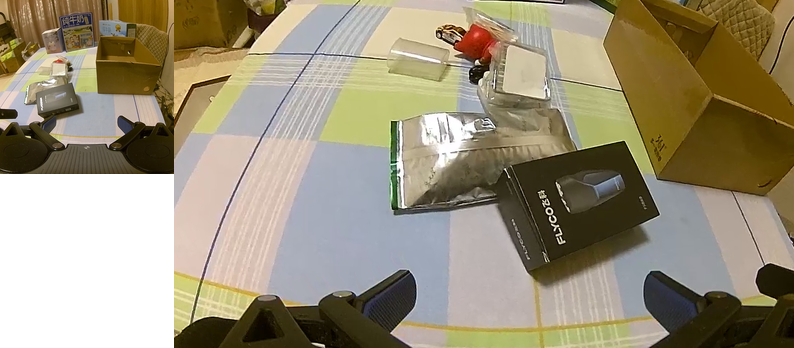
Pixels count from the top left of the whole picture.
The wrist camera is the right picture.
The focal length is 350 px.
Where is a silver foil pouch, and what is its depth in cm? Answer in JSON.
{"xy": [446, 165], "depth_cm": 29.0}
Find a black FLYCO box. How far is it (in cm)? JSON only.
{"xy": [580, 203], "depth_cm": 27.5}
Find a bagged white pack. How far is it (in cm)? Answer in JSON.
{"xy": [523, 76], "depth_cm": 37.2}
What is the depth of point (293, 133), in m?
0.307
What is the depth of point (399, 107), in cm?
37.3
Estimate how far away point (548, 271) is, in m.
0.289
